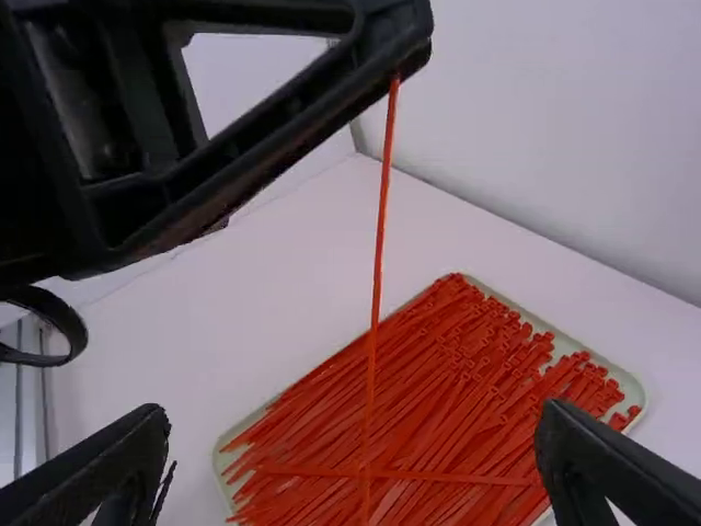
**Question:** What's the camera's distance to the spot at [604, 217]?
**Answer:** About 52.2 centimetres from the camera.

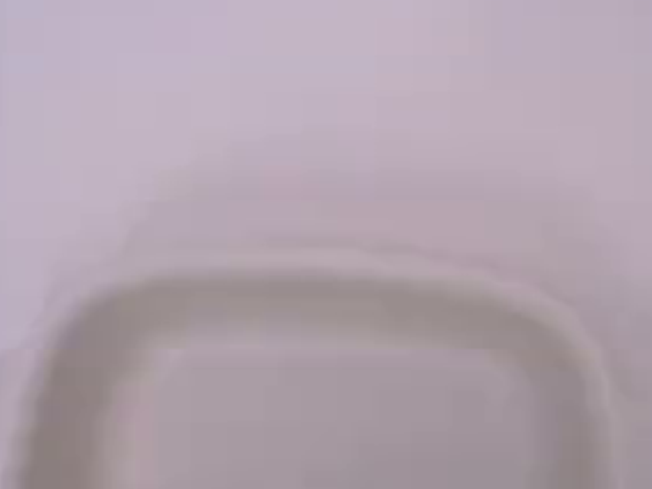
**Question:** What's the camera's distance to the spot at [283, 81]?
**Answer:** About 36.7 centimetres from the camera.

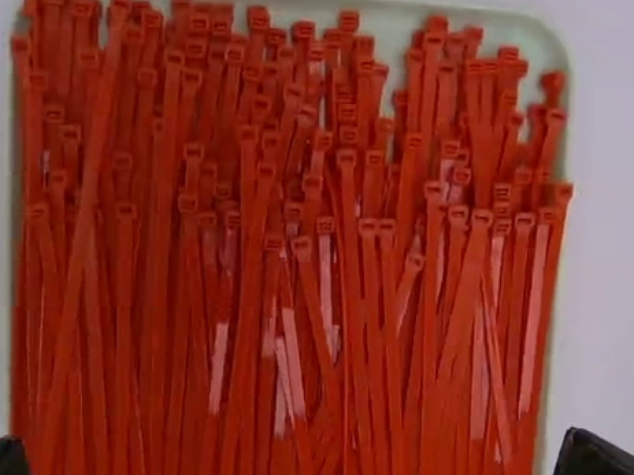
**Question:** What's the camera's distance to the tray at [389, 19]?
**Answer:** About 26.4 centimetres from the camera.

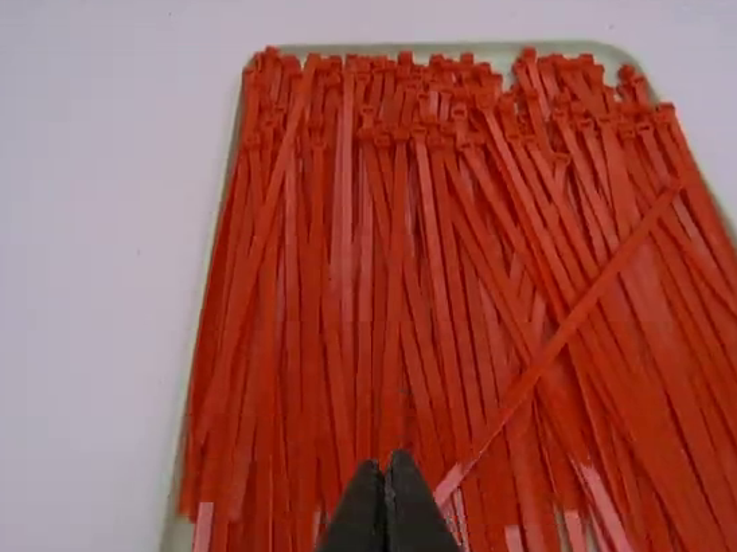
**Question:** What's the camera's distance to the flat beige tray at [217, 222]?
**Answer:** About 27.0 centimetres from the camera.

